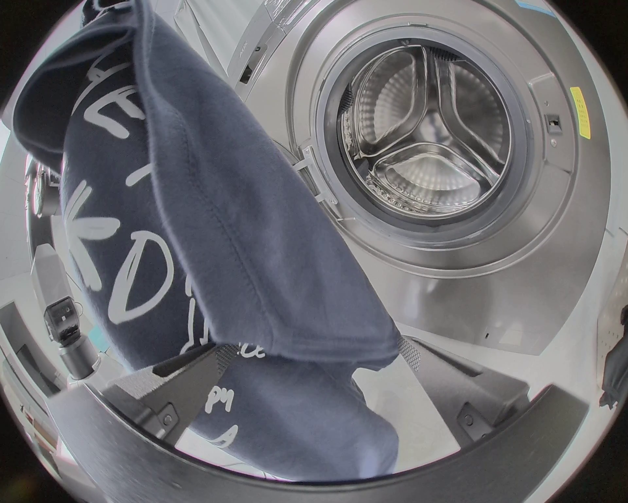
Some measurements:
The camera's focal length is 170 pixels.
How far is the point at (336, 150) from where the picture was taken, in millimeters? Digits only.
299
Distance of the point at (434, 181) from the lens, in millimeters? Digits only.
419
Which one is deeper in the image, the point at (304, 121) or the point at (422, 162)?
point at (422, 162)
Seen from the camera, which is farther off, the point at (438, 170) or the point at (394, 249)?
point at (438, 170)
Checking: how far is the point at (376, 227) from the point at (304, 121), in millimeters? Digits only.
247
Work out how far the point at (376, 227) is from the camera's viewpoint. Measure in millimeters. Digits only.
323
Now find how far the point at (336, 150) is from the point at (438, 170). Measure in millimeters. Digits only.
332
